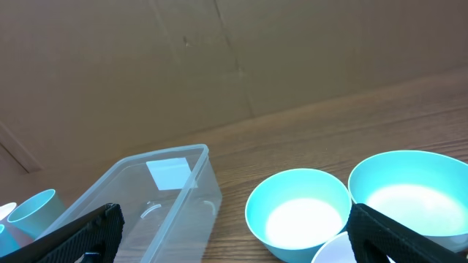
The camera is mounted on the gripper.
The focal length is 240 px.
How far away does the cup at 297,207 sit from the point where this was shot? I need it in m. Number only.
Answer: 0.321
how far is the hand from the teal bowl at 410,183 at the finger tips
I need it in m. Number only.
Answer: 0.297
Work out how far left or right the cup at 297,207 is from the claw. I need it in m.
Answer: right 0.089
